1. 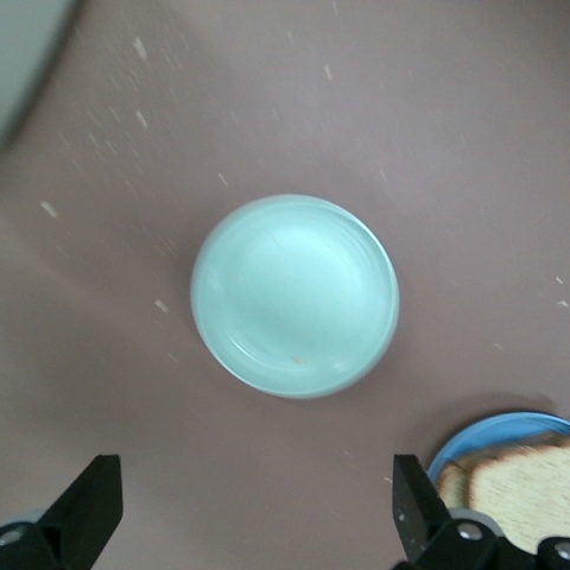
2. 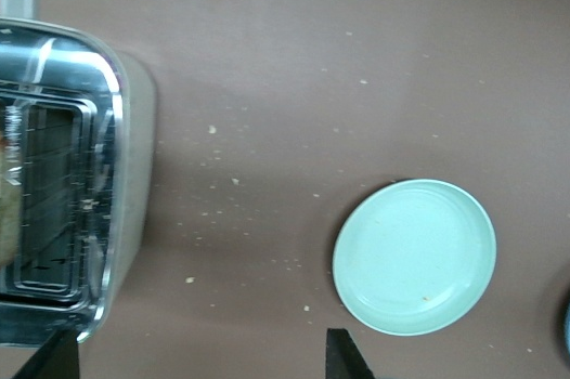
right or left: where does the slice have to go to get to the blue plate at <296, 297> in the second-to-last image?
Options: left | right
left
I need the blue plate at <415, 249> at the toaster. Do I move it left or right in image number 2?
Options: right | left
left
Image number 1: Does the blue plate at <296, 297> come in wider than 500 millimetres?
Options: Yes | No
No
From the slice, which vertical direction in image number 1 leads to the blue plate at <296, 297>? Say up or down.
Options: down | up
up
